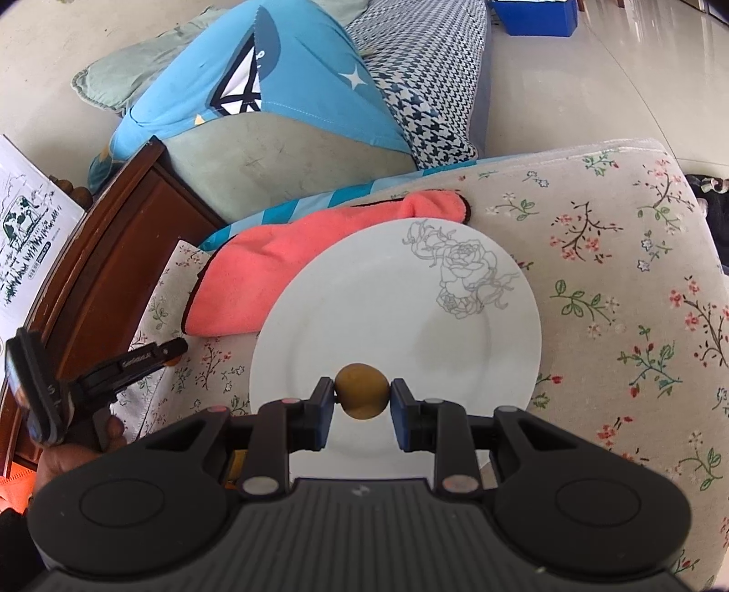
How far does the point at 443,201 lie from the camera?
25.4 cm

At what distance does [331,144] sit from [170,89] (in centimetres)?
21.3

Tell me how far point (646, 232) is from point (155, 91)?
1.705ft

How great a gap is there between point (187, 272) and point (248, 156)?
174 millimetres

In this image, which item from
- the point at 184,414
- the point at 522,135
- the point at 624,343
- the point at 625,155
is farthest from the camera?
the point at 522,135

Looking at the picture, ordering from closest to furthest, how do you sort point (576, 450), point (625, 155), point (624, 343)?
point (576, 450)
point (624, 343)
point (625, 155)

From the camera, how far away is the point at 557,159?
238 mm

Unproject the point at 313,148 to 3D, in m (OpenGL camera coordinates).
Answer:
(-0.050, 0.171, -0.338)

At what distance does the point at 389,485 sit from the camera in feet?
0.19

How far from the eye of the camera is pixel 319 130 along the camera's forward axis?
0.31 meters

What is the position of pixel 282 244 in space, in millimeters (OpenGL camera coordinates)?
(-74, 59, -315)

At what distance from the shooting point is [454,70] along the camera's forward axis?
21.12 inches

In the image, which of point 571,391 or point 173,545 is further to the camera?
point 571,391

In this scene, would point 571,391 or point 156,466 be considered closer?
point 156,466

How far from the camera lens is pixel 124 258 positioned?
0.37 metres

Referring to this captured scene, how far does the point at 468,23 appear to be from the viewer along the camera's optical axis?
2.242ft

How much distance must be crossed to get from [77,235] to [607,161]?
1.822ft

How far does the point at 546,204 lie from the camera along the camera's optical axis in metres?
0.22

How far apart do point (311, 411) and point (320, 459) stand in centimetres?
11.5

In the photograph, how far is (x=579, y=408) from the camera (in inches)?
5.83

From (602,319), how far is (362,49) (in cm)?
61.8

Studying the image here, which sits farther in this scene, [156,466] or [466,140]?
[466,140]

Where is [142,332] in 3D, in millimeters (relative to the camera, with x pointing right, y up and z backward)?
(-277, -34, -368)
